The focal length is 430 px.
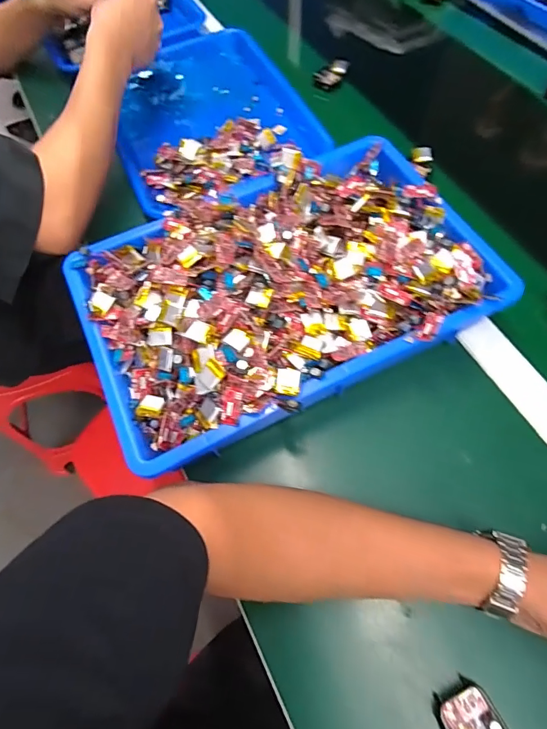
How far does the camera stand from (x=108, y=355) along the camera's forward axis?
37.9cm

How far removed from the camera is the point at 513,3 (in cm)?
65.2

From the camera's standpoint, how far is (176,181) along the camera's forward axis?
0.513m

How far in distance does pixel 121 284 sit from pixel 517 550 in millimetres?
380

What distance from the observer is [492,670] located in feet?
1.100

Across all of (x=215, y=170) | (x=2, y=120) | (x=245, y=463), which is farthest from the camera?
(x=2, y=120)

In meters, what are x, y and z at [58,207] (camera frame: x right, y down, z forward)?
(-0.219, -0.160, 0.433)

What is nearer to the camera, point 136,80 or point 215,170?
point 215,170

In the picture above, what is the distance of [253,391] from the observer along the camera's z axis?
0.342m

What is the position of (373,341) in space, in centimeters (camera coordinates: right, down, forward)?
(8.7, -2.0, 37.1)

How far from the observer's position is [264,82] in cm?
60.6

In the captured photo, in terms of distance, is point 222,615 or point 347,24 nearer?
point 222,615

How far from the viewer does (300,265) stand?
15.48 inches

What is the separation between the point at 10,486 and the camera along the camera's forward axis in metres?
1.184

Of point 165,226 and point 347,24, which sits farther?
point 347,24

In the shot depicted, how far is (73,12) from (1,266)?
0.394 meters

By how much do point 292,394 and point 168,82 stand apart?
553mm

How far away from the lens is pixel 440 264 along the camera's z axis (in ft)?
1.315

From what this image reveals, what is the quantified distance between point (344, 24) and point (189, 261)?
3.102ft

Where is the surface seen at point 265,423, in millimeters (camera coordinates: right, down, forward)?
(-8, 55, 396)

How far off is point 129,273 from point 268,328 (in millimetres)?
143

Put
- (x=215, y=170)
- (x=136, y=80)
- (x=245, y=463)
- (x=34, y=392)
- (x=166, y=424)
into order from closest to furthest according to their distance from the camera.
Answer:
(x=166, y=424) → (x=245, y=463) → (x=215, y=170) → (x=136, y=80) → (x=34, y=392)

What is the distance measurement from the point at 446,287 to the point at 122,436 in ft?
1.025
